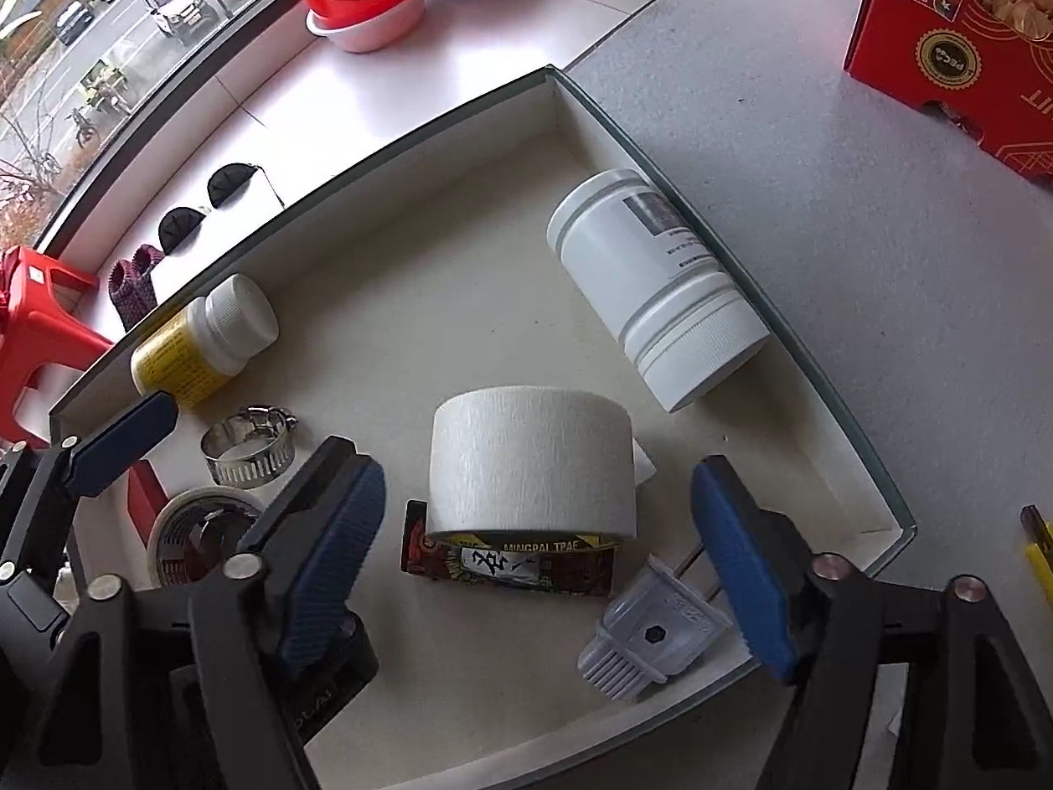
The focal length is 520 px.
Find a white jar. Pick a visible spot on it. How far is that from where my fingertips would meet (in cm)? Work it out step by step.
Where the fingertips would meet: pixel (542, 468), depth ≈ 12.9 cm
White jar: pixel (664, 296), depth ≈ 13.6 cm
Ahead = object depth - fingertip depth = 13.6 - 12.9 = 0.7 cm
Right of the fingertips ≈ 3.3 cm
Down from the fingertips ≈ -4.5 cm
Distance = √(ahead² + right² + down²) = √(0.7² + 3.3² + (-4.5)²) = 5.6 cm
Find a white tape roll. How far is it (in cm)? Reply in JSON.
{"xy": [520, 458], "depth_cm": 11.2}
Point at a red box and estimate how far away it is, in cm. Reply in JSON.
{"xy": [925, 43], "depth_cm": 16.2}
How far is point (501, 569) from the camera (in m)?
0.141
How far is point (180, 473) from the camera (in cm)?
17.8
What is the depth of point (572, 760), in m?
0.101
